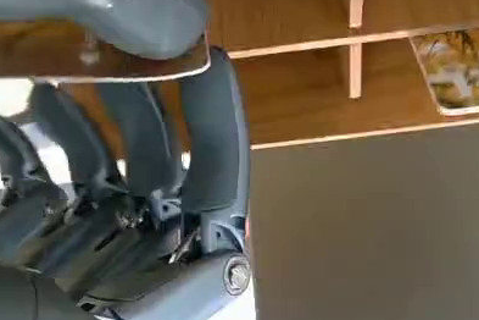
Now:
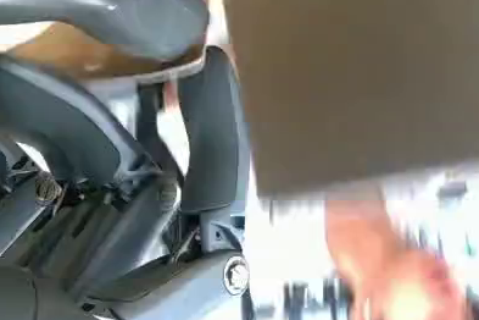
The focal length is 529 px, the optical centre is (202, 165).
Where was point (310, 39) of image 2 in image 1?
[335, 247]
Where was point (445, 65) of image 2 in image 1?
[477, 297]
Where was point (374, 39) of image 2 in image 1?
[402, 257]
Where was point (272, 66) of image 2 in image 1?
[293, 272]
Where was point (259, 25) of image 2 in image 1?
[283, 224]
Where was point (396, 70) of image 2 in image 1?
[425, 295]
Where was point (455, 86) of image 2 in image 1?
out of view
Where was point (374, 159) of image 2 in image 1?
out of view
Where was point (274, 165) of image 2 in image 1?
out of view
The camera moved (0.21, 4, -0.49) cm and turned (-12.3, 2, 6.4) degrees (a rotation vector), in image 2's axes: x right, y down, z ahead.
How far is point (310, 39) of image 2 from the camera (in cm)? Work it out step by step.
Same point in image 1: (335, 247)
Lens distortion: small
Without the rotation = (335, 247) rotated by (12.3, -2, -6.4) degrees = (316, 119)
Parallax in y = 119 - 39 = 80 px
Pixels from centre = 119 - 165 = -46 px
Depth = (focal length * move down - pixels from centre * move ahead) / parallax = (529 * 4 - (-46) * (-0.49)) / 80 = (2116 - 22.54) / 80 = 2093.46 / 80 = 26.2 cm
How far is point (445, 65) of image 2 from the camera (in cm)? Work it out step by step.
Same point in image 1: (477, 297)
Lens distortion: small
Without the rotation = (477, 297) rotated by (12.3, -2, -6.4) degrees = (454, 151)
Parallax in y = 151 - 65 = 86 px
Pixels from centre = 151 - 165 = -14 px
Depth = (focal length * move down - pixels from centre * move ahead) / parallax = (529 * 4 - (-14) * (-0.49)) / 86 = (2116 - 6.86) / 86 = 2109.14 / 86 = 24.5 cm
